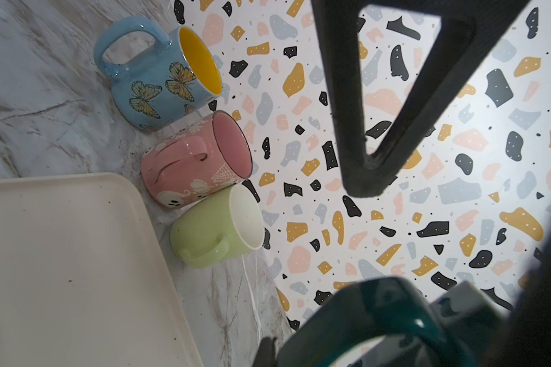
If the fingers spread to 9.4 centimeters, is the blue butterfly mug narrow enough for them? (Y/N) N
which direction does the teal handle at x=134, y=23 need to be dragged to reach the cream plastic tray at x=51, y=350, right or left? left
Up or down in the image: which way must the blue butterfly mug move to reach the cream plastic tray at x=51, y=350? down
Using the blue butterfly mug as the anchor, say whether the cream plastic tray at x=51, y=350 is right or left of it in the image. left
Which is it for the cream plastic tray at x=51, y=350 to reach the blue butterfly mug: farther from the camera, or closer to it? farther
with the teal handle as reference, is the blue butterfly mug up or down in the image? down
